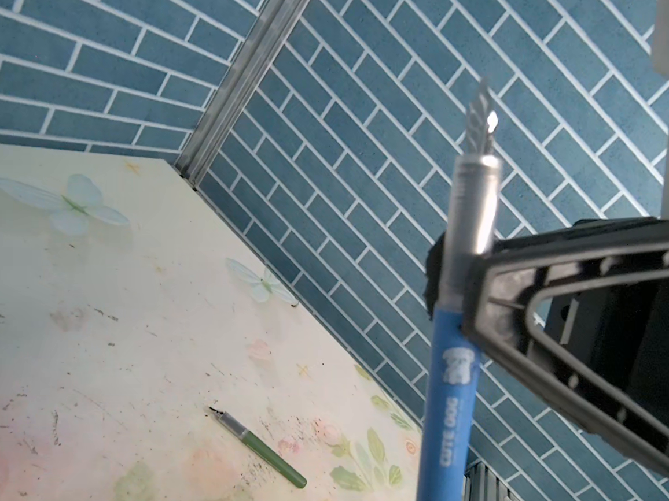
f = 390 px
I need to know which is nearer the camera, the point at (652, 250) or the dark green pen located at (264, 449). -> the point at (652, 250)
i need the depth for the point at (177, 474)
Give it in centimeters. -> 34.0 cm
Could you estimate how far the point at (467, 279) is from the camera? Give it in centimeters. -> 7.6 cm
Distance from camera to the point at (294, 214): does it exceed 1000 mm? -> no
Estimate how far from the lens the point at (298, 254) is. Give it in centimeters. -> 73.4 cm
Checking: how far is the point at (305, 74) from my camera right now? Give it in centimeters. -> 68.2 cm
